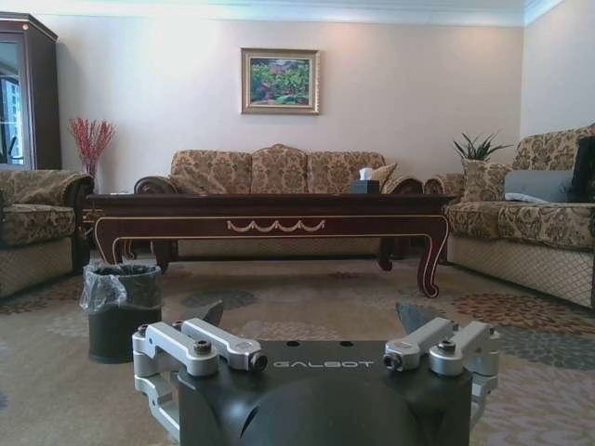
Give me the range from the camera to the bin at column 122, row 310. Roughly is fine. The depth is 3 feet.
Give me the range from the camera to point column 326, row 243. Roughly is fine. The depth is 9 feet.
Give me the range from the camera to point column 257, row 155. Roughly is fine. The depth is 11 feet.
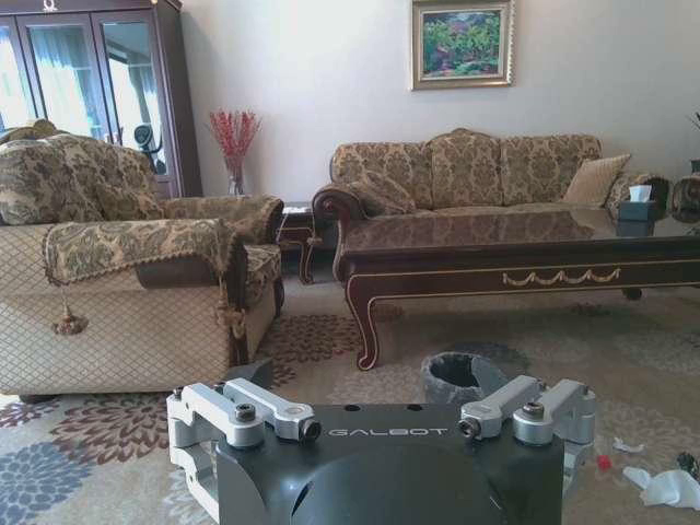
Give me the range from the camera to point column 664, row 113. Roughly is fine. The depth is 11 feet.
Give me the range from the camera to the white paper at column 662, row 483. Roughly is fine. The depth is 3 feet.
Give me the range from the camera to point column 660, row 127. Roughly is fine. The depth is 11 feet.
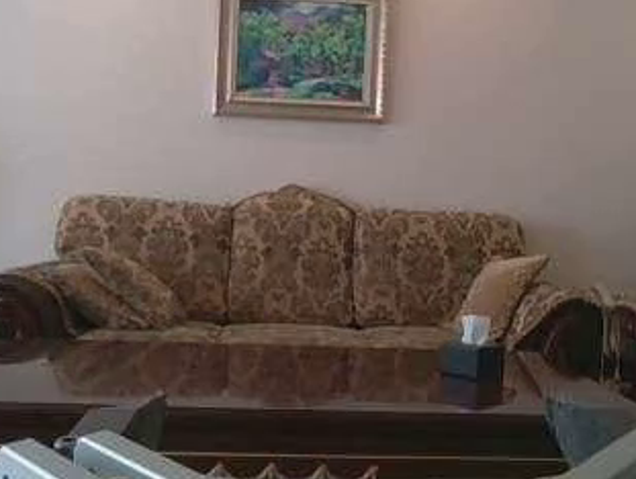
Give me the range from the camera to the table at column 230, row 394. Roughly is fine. The depth is 6 feet.
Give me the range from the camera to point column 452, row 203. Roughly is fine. The depth is 12 feet.
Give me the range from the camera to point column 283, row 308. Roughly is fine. The depth is 11 feet.
